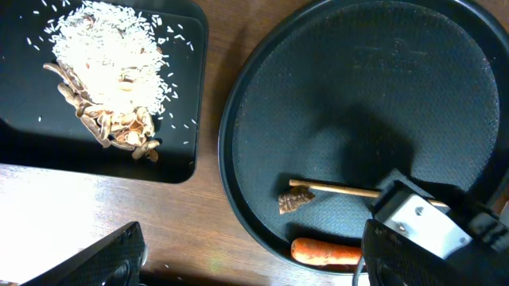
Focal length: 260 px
> Determine whether the black tray at [52, 143] is within 800 mm of the end-effector fingertips.
yes
